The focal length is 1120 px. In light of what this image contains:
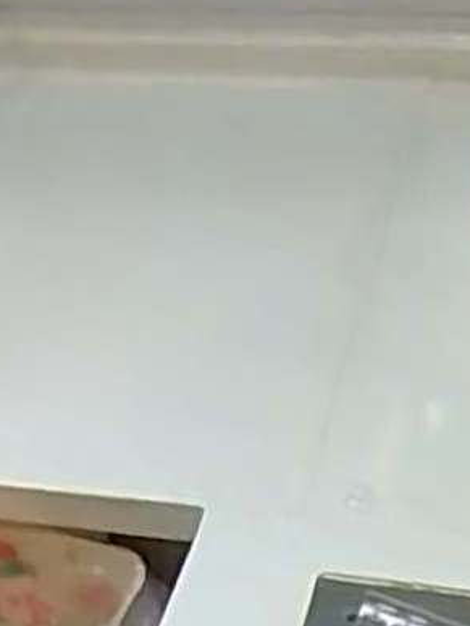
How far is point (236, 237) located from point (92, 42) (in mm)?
242

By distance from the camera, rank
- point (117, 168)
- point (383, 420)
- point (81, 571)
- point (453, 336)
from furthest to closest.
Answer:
point (117, 168) → point (383, 420) → point (453, 336) → point (81, 571)

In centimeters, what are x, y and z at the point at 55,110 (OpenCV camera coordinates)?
(-18.5, -21.0, 120.5)

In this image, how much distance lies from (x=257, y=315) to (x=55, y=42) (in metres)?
0.34

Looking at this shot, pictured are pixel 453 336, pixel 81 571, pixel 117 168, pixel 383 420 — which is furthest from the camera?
pixel 117 168

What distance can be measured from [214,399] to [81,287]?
7.54 inches

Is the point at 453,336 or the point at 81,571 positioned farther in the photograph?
the point at 453,336

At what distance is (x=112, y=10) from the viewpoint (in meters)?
1.14

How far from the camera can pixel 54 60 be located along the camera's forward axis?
1185 mm

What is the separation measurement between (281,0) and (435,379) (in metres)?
0.39

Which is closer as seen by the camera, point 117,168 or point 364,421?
point 364,421

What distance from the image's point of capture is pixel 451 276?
3.098 feet

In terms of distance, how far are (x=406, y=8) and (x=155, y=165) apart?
0.30 metres

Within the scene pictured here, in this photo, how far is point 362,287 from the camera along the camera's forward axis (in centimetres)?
103.5

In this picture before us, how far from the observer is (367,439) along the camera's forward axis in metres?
1.07

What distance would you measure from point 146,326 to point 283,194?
0.23m

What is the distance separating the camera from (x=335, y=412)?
1.08 meters

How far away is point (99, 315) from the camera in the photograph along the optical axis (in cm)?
123.5

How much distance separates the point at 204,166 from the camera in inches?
45.61

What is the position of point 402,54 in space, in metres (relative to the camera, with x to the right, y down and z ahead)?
(0.164, -0.251, 1.096)

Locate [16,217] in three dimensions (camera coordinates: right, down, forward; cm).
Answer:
(-23.3, -10.2, 124.3)

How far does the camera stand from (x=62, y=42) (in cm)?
117.6
